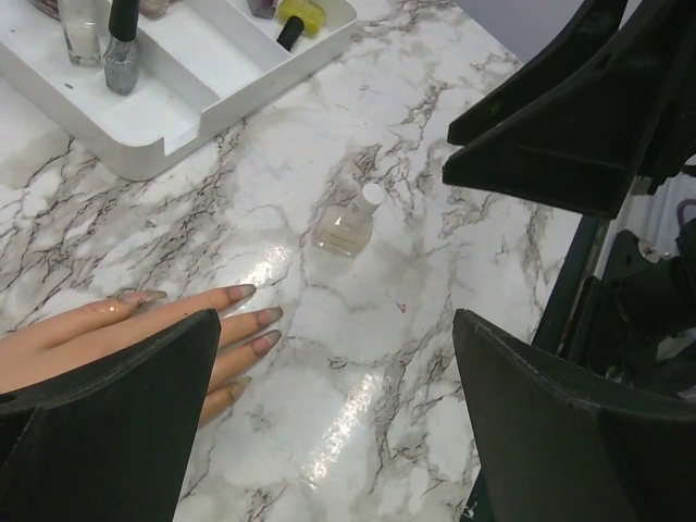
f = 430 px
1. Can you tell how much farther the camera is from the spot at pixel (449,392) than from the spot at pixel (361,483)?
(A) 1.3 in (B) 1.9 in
(B) 1.9 in
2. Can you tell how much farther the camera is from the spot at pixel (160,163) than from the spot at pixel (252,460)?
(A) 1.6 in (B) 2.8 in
(A) 1.6 in
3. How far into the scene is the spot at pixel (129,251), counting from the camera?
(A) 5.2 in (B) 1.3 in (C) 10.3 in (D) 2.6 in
(C) 10.3 in
